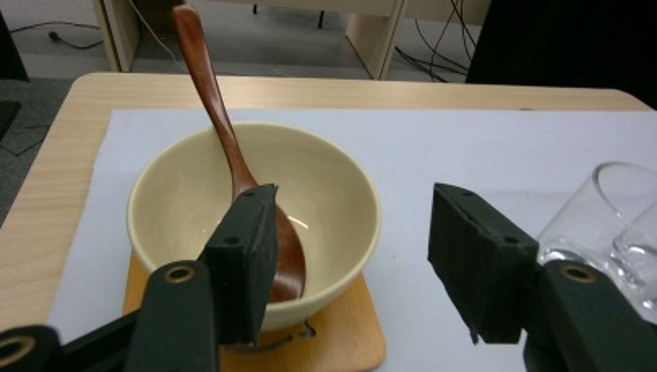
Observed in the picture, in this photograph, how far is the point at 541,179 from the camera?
0.342 meters

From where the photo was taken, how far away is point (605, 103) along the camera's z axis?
0.538 meters

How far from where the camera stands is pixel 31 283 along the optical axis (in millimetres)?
212

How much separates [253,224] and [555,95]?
0.596 meters

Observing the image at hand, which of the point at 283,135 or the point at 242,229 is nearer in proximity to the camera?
the point at 242,229

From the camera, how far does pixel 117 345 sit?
6.2 cm

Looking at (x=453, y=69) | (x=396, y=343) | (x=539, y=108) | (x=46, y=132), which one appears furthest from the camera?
(x=453, y=69)

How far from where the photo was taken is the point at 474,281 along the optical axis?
0.263 feet

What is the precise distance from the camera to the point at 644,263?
0.614 ft

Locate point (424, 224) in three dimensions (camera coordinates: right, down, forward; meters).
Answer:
(0.074, 0.030, 0.274)

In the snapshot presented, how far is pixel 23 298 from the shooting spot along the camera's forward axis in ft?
0.674

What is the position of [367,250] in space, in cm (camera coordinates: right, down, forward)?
(1.8, 3.0, 16.1)

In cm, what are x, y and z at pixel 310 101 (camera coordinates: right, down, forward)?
(-2.1, -9.7, 40.6)

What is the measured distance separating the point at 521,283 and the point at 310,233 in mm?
162

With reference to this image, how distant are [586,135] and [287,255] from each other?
412mm

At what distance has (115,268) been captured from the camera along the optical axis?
208mm

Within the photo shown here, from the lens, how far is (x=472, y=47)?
2.229 m

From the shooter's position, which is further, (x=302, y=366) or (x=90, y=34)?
(x=90, y=34)

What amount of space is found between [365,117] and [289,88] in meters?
0.110

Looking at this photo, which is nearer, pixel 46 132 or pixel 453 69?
pixel 46 132

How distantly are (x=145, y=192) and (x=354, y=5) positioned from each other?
5.233 ft

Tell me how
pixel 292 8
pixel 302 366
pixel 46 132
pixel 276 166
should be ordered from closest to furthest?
pixel 302 366 → pixel 276 166 → pixel 46 132 → pixel 292 8

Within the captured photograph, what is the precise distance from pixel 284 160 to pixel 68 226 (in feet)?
0.530
